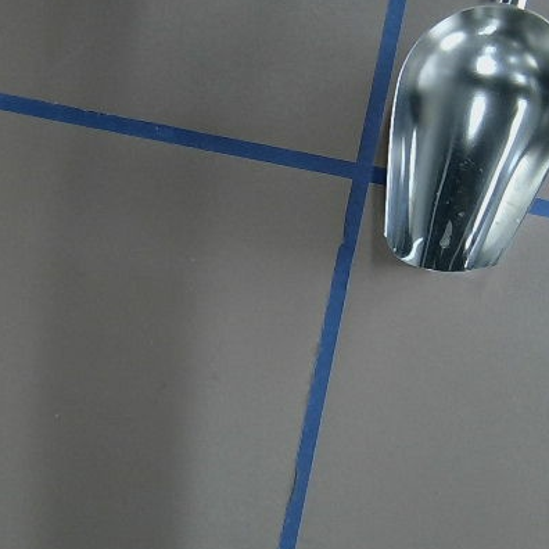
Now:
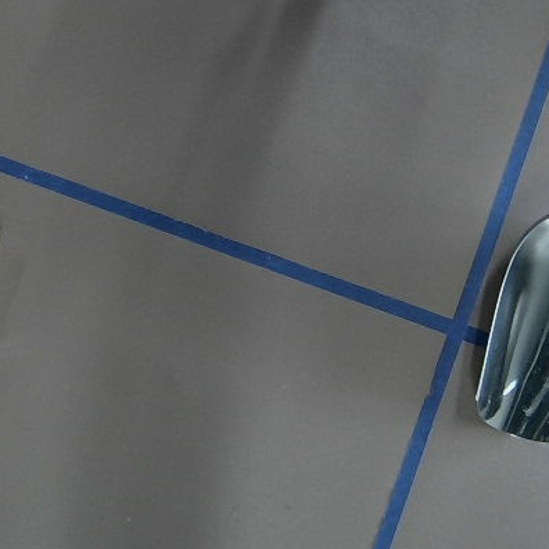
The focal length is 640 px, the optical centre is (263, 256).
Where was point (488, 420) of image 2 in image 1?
[405, 259]
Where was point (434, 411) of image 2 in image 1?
[350, 259]
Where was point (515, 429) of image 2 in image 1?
[430, 263]
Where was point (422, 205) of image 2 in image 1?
[308, 49]
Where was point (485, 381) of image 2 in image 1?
[392, 220]
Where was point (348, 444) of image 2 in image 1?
[268, 306]
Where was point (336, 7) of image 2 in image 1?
out of view
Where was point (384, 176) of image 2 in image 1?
[264, 24]
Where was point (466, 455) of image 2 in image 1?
[389, 298]
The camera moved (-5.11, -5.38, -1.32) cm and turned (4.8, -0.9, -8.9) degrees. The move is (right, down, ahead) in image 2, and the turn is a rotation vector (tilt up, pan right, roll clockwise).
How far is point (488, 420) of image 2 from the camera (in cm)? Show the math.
Match in image 1: (405, 259)
Lens distortion: small
Without the rotation = (405, 259) rotated by (-4.8, 0.9, 8.9) degrees = (410, 336)
Parallax in y = 336 − 420 = -84 px
Pixels from centre = 336 − 256 = 80 px
Depth = (focal length × move down − pixels from centre × move ahead) ÷ parallax = (640 × (-5.38) − 80 × (-1.32)) ÷ (-84) = (-3443.2 − (-105.6)) ÷ (-84) = -3337.6 ÷ (-84) = 39.7 cm
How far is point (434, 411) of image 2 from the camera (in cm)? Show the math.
Match in image 1: (350, 259)
Lens distortion: small
Without the rotation = (350, 259) rotated by (-4.8, 0.9, 8.9) degrees = (355, 327)
Parallax in y = 327 − 411 = -84 px
Pixels from centre = 327 − 256 = 71 px
Depth = (focal length × move down − pixels from centre × move ahead) ÷ parallax = (640 × (-5.38) − 71 × (-1.32)) ÷ (-84) = (-3443.2 − (-93.72)) ÷ (-84) = -3349.48 ÷ (-84) = 39.9 cm
